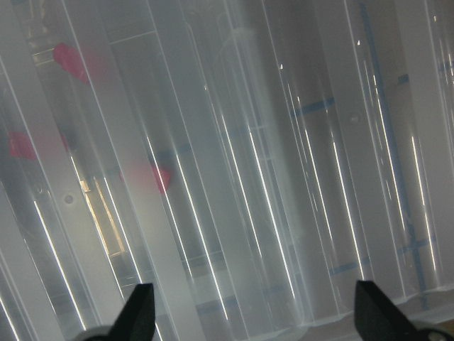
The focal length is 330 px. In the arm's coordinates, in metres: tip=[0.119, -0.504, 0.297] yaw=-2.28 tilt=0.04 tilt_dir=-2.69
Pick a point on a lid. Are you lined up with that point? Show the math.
Lid: at (248, 178)
Going straight down, the gripper lands at: (230, 189)
Gap right in the image: about 0.025 m
Gap up in the image: about 0.014 m
Image right, in the arm's axes = (cos(yaw), sin(yaw)) = (cos(-2.28), sin(-2.28)) = (-0.651, -0.759)
Image up, in the arm's axes = (-sin(yaw), cos(yaw)) = (0.759, -0.651)
Move = gap right * image right + gap up * image up = 0.025 * (-0.651, -0.759) + 0.014 * (0.759, -0.651) = (-0.006, -0.028) m
New position = tip + move = (0.119, -0.504) + (-0.006, -0.028) = (0.113, -0.532) m
Length of the move = sqrt((-0.006)^2 + (-0.028)^2) = 0.029 m
Lined up (within 0.02 m)? 0.029 >= 0.02, so no
